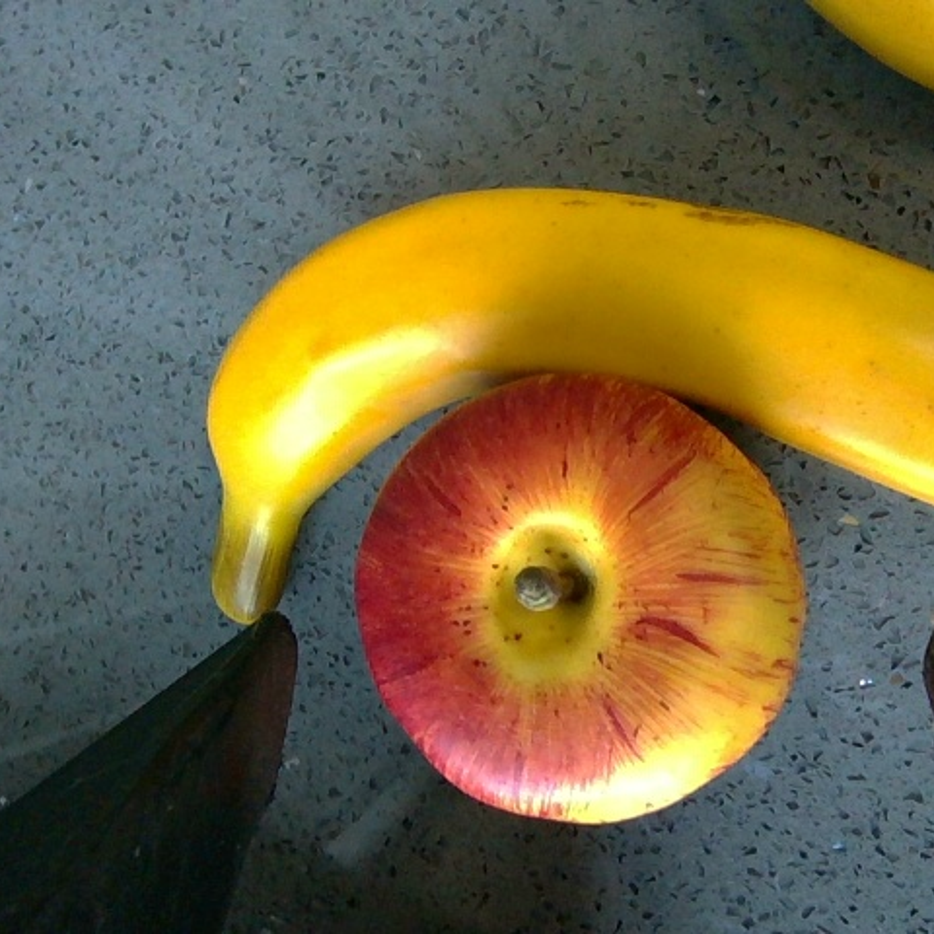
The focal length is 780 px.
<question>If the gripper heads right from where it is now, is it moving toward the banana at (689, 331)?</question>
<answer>yes</answer>
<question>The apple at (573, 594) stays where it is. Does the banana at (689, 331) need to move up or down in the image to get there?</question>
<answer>down</answer>
